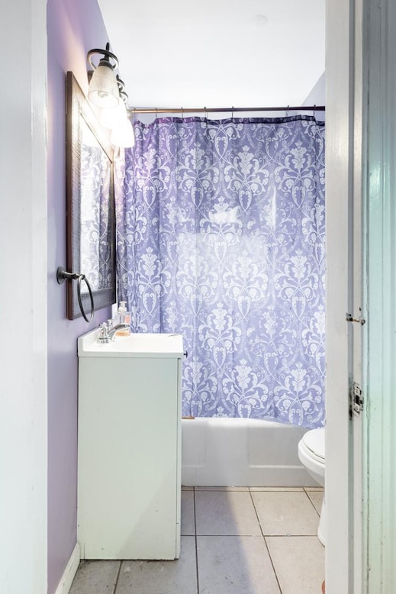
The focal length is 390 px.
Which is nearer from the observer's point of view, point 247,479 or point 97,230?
point 97,230

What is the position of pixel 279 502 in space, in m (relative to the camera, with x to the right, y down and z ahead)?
(0.44, 1.09, 2.14)

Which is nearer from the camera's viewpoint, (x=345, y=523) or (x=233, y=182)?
(x=345, y=523)

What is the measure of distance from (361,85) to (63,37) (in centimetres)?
118

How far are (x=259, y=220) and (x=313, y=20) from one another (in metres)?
1.03

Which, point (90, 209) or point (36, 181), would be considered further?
point (90, 209)

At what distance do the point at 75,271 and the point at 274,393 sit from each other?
4.53 feet

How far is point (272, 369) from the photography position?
7.63ft

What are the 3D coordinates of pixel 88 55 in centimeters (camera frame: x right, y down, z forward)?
(-43, -95, 152)

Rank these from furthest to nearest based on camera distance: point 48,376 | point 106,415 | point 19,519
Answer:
point 106,415 → point 48,376 → point 19,519

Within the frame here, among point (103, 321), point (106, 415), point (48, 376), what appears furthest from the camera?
point (103, 321)

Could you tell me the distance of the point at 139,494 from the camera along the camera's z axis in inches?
67.1

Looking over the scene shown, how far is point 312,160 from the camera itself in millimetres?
2237

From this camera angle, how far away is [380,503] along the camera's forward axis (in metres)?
0.68

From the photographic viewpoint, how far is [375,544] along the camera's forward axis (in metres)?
0.69

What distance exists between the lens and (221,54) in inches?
82.9

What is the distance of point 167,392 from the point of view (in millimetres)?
1685

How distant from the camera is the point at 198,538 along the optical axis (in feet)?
6.06

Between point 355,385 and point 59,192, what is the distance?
1.14 metres

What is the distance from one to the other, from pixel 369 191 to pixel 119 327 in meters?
1.63

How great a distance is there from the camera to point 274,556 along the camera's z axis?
5.63 ft

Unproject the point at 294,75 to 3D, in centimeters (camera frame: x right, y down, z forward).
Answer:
(59, -136, 232)

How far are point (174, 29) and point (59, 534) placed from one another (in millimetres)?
2253
